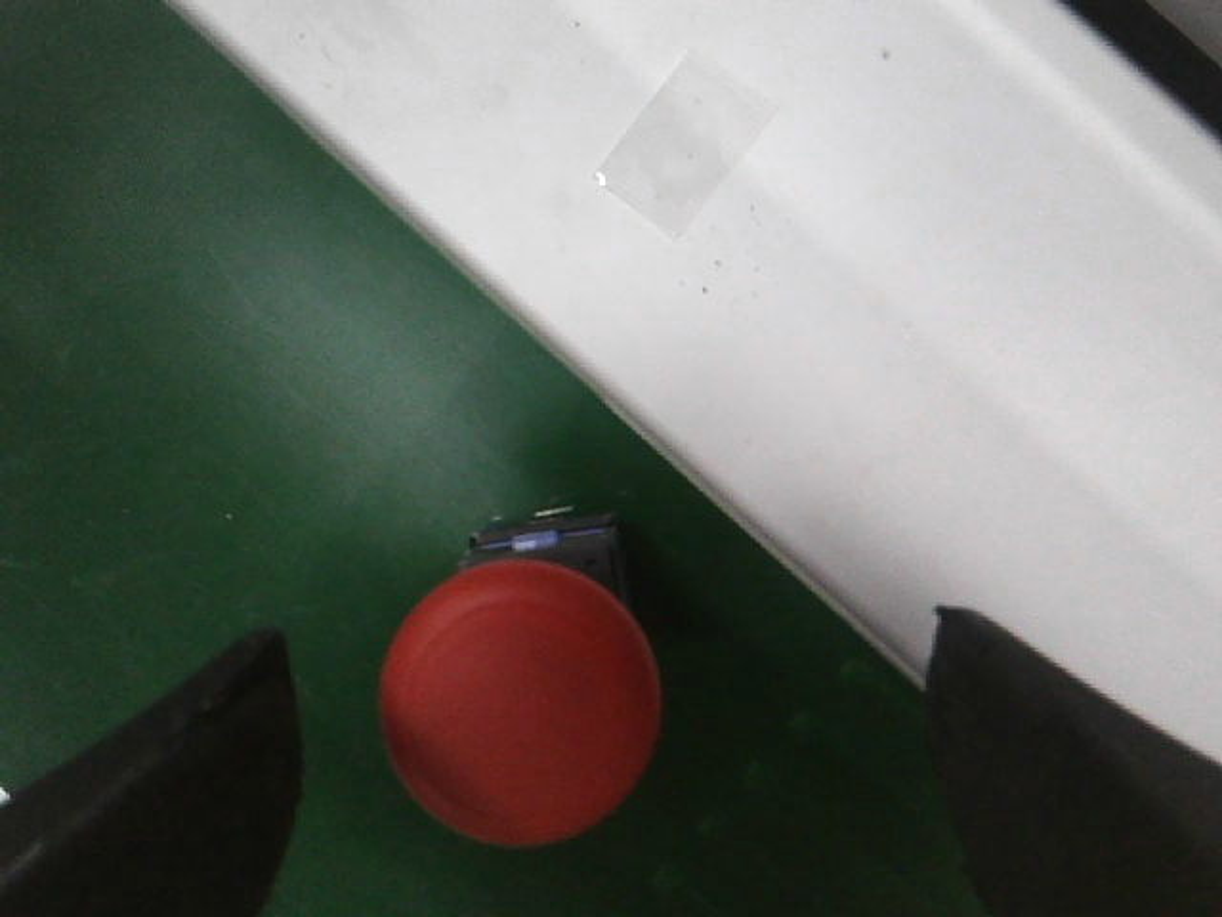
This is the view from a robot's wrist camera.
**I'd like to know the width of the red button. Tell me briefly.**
Just about 3.7cm.

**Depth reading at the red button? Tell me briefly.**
The red button sits about 12.1cm away.

